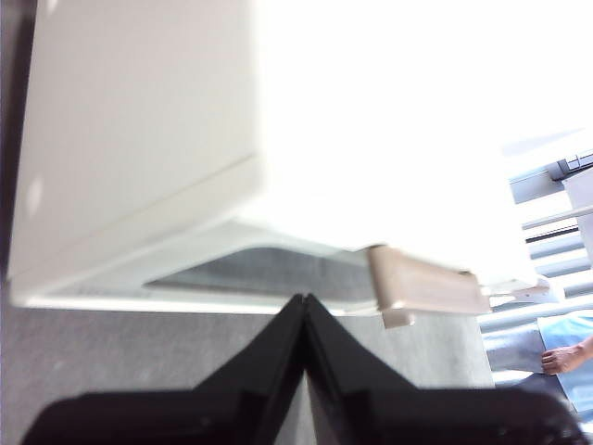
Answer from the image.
Operator: Range to the point at (66,326)? Round it.
Robot: about 25cm
Operator: Where along the depth axis is the handle located at (422,286), counting from the camera? Round it.
Robot: about 19cm
Operator: Order the point at (219,346) and the point at (454,229) by distance to the camera: which is closest?
Robot: the point at (454,229)
Operator: how far the point at (135,197) from the handle located at (422,286)
Round it.
Robot: about 13cm
Operator: State how much farther from the camera the point at (135,197) is than the point at (67,412). Round it.
Robot: about 9cm
Operator: Between the point at (66,326) and the point at (219,346), what's the distance? Round it.
Robot: about 12cm
Operator: Depth to the point at (244,155), please. Round it.
Robot: about 12cm
